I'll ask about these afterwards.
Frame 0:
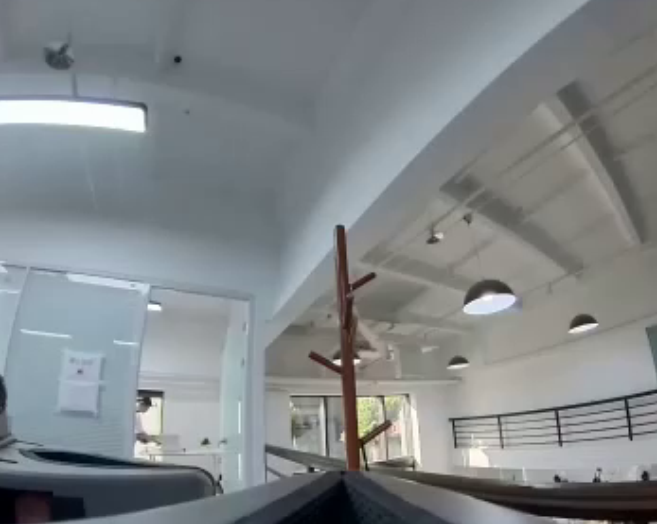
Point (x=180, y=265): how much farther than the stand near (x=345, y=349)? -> 196 cm
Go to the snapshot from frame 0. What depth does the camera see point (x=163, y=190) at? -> 295 cm
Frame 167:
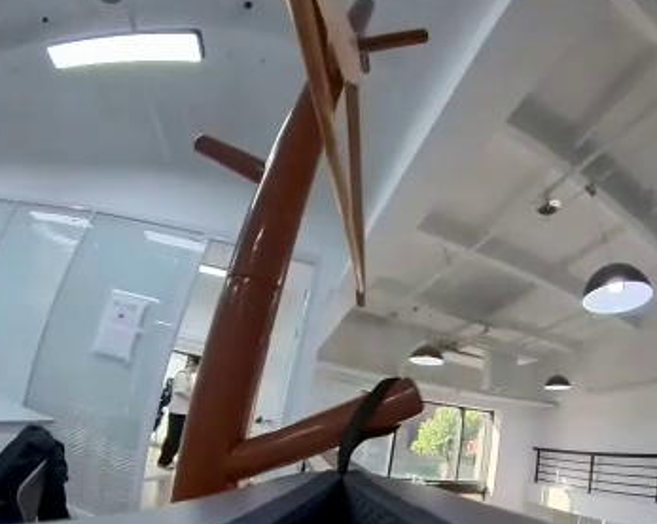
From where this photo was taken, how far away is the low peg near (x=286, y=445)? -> 10 cm
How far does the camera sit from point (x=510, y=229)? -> 313 cm
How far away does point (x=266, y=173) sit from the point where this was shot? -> 19 cm
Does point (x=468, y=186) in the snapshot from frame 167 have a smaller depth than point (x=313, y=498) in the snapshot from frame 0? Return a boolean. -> false
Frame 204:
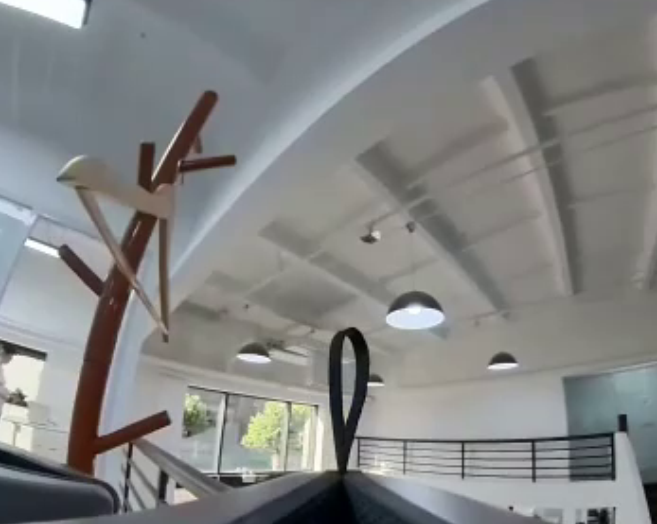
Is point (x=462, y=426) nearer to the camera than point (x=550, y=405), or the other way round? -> point (x=550, y=405)
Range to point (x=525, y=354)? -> 449 cm
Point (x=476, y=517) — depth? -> 5 cm
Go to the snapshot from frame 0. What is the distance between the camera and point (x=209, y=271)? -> 273 cm
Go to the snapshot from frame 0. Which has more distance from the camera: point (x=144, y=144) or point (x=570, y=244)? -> point (x=570, y=244)
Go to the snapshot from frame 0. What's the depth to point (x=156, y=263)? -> 253 cm
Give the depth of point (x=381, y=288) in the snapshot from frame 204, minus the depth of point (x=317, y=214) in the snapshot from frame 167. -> 202 cm
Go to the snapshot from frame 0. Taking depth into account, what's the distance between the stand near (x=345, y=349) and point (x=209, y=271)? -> 239 cm
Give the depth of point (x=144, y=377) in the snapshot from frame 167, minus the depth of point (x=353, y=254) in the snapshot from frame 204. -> -225 cm
